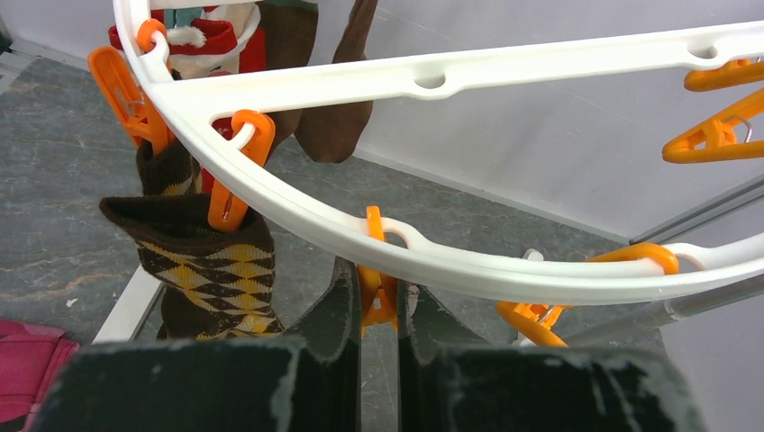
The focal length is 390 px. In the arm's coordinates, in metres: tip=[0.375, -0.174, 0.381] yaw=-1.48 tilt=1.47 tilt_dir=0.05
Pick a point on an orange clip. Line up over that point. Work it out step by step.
Orange clip: pixel (712, 132)
Going straight down, the gripper lands at: (261, 399)
Offset right in the image ≈ 0.154 m
Offset up in the image ≈ 0.074 m
Image right, in the arm's axes = (cos(yaw), sin(yaw)) = (cos(-1.48), sin(-1.48)) = (0.091, -0.996)
Image up, in the arm's axes = (-sin(yaw), cos(yaw)) = (0.996, 0.091)
Move = offset right × image right + offset up × image up = 0.154 × (0.091, -0.996) + 0.074 × (0.996, 0.091) = (0.088, -0.147) m
Target = tip + move = (0.375, -0.174) + (0.088, -0.147) = (0.463, -0.321) m
Length of the move = √(0.088² + (-0.147)²) = 0.171 m
Lined up before moving (within 0.02 m)? 0.171 ≥ 0.02, so no
